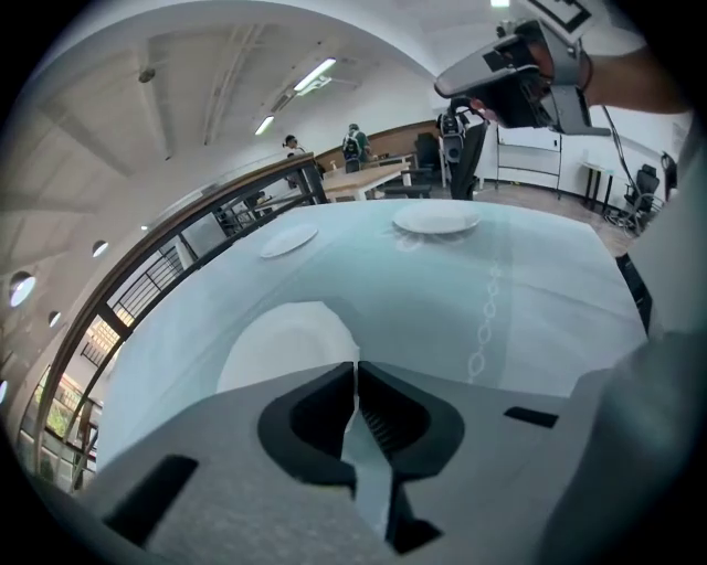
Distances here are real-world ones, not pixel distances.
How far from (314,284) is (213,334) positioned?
0.169 meters

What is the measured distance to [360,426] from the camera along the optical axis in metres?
0.090

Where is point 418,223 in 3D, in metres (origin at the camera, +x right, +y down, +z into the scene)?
(0.111, -0.100, 0.268)

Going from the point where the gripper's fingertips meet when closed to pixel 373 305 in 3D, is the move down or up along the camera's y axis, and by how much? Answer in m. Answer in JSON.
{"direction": "up", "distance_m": 0.029}

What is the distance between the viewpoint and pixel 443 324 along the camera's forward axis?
129 mm

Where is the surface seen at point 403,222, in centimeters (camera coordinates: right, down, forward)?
(8.9, -10.5, 28.0)

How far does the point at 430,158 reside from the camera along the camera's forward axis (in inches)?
118.25

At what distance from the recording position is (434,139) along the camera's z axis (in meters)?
2.699

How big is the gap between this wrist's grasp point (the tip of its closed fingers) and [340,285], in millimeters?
109

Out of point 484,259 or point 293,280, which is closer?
point 484,259

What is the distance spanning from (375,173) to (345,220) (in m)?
1.007

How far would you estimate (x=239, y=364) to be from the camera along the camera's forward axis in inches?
5.80

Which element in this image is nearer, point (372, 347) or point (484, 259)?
point (372, 347)

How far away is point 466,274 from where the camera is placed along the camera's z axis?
0.163 metres

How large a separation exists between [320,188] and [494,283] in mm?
1037

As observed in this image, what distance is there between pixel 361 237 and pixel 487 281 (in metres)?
0.205

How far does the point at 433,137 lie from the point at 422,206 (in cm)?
406.0

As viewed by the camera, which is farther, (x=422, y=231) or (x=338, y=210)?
(x=338, y=210)

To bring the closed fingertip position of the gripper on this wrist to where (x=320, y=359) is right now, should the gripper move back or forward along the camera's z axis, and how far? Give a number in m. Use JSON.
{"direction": "forward", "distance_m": 0.030}

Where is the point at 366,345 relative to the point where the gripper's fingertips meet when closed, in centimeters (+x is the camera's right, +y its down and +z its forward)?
(0.3, 0.1, 2.5)

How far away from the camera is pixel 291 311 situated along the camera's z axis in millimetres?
188

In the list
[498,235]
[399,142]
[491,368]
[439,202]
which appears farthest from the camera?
[399,142]

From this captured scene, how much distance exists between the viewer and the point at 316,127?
394.6 centimetres

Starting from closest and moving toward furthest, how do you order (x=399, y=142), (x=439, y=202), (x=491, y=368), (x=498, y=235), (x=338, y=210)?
(x=491, y=368)
(x=498, y=235)
(x=439, y=202)
(x=338, y=210)
(x=399, y=142)

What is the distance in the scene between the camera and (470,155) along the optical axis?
60.8 cm

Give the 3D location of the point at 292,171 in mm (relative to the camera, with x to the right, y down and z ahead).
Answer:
(-333, -599, 783)

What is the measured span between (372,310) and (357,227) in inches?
8.53
